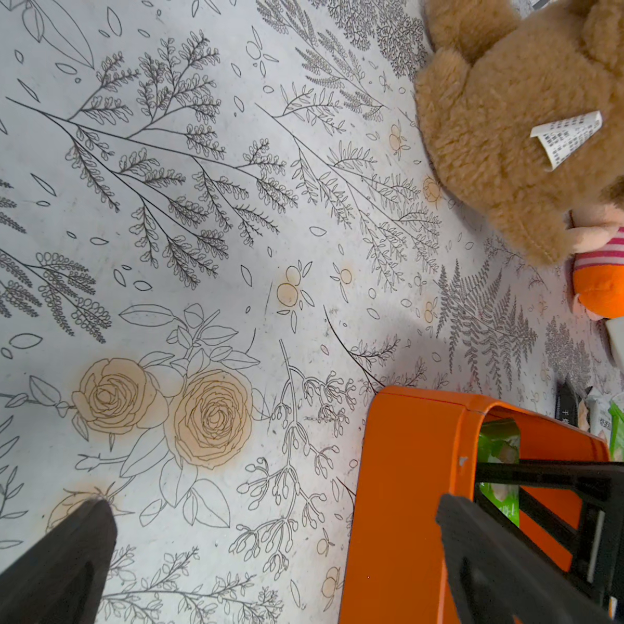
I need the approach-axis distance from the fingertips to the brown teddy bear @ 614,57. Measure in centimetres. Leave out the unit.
14.3
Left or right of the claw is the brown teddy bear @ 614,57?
right
